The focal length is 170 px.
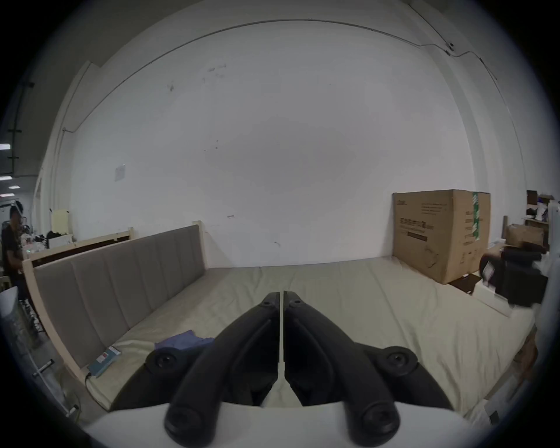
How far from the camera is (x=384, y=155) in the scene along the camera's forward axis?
104.7 centimetres

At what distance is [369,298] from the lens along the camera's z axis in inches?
24.82

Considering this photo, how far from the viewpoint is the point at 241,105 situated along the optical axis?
1.072 meters

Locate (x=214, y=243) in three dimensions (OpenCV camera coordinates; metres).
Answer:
(-0.510, 0.142, 1.215)

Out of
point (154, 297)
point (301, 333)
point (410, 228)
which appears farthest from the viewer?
point (410, 228)

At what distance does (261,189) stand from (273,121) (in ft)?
1.731

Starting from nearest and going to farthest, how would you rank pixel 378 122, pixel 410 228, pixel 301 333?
pixel 301 333, pixel 410 228, pixel 378 122

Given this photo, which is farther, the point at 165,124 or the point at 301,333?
the point at 165,124

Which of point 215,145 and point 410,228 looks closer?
point 410,228

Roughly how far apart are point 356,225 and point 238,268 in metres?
0.920

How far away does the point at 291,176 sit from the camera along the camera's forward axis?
1125mm

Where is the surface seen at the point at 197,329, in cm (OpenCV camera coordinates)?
(-31.7, 39.9, 49.9)

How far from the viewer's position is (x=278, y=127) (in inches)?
42.61

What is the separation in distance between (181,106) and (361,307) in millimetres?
1965

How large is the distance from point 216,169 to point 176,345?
3.713 feet

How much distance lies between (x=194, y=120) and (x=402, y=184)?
178.6 cm

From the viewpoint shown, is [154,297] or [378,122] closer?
[154,297]

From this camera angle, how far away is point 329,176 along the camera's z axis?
1107 millimetres

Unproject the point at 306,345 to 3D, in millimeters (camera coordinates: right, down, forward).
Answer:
(13, 59, 67)

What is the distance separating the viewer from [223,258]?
4.011ft

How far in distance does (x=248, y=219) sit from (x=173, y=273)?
0.626 m

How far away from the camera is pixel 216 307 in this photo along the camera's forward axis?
2.169 feet

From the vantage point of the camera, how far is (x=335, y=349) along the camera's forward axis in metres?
0.052
